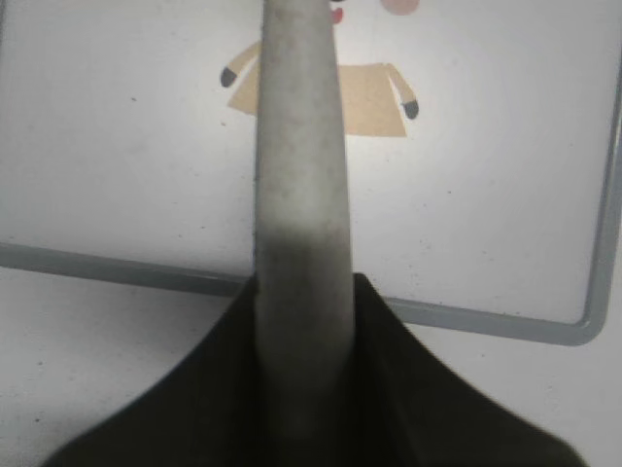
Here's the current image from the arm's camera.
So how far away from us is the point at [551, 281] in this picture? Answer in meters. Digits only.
0.170
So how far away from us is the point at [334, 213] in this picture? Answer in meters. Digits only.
0.094
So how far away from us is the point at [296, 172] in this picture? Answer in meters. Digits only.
0.092
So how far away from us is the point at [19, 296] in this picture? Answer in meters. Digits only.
0.171
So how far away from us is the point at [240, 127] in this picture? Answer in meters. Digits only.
0.164
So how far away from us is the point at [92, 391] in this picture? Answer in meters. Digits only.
0.174
